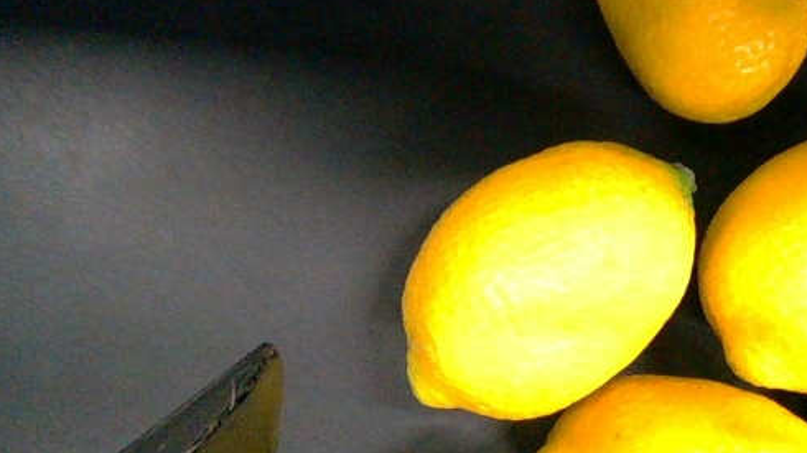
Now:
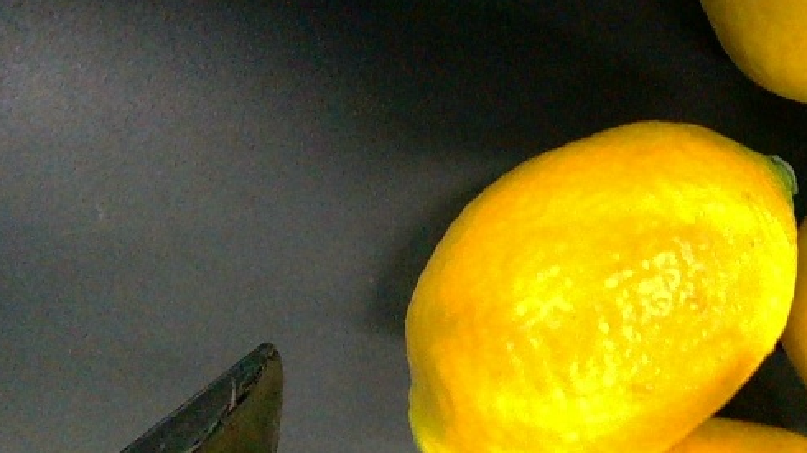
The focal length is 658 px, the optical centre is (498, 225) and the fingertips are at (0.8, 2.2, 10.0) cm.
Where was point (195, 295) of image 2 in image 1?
[237, 296]
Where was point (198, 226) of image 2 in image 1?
[237, 243]
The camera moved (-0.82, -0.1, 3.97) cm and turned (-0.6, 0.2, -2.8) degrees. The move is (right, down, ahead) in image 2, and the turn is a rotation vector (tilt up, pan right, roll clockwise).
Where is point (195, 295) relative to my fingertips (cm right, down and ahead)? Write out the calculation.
Same point in image 1: (237, 296)
Lens distortion: small
Corrected for the turn = (237, 296) rotated by (0.6, -0.2, 2.8) degrees = (232, 276)
Shift in x = 232 - 195 = 37 px
Pixels from centre = 232 - 498 = -266 px
Depth = (focal length · move right - pixels from centre · move ahead) / shift = (658 · (-0.82) - (-266) · 3.97) / 37 = (-539.56 - (-1056.02)) / 37 = 516.46 / 37 = 14.0 cm
Right of the camera = (x - centre x) · depth / focal length = (195 - 498) · 14.0 / 658 = -6.4 cm
Down from the camera = (y - centre y) · depth / focal length = (295 - 225) · 14.0 / 658 = 1.5 cm
From the fingertips = (right, down, depth) - fingertips = (-6.4, 1.5, 14.0) - (0.8, 2.2, 10.0) = (-7.2, -0.7, 4.0) cm
Is that point where the fingertips would close? no
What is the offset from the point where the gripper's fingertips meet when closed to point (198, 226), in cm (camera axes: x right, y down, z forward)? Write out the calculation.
Same point in image 1: (237, 243)
Lens distortion: small
Corrected for the turn = (237, 243) rotated by (0.6, -0.2, 2.8) degrees = (234, 223)
Shift in x = 234 - 198 = 36 px
Pixels from centre = 234 - 498 = -264 px
Depth = (focal length · move right - pixels from centre · move ahead) / shift = (658 · (-0.82) - (-264) · 3.97) / 36 = (-539.56 - (-1048.08)) / 36 = 508.52 / 36 = 14.1 cm
Right of the camera = (x - centre x) · depth / focal length = (198 - 498) · 14.1 / 658 = -6.4 cm
Down from the camera = (y - centre y) · depth / focal length = (226 - 225) · 14.1 / 658 = 0.0 cm
From the fingertips = (right, down, depth) - fingertips = (-6.4, 0.0, 14.1) - (0.8, 2.2, 10.0) = (-7.2, -2.2, 4.1) cm
Is that point where the fingertips would close? no
